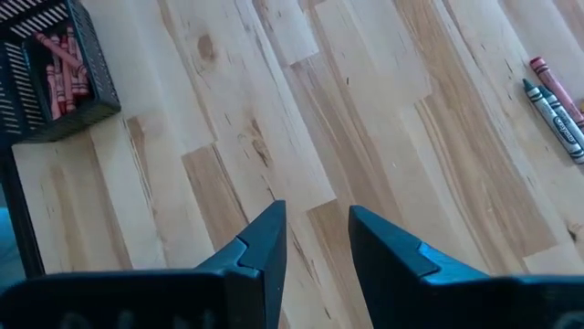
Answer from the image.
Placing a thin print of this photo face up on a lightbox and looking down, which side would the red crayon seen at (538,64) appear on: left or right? right
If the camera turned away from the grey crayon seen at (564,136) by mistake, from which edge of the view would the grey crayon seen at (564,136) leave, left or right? right
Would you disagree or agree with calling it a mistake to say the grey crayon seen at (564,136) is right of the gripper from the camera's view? disagree
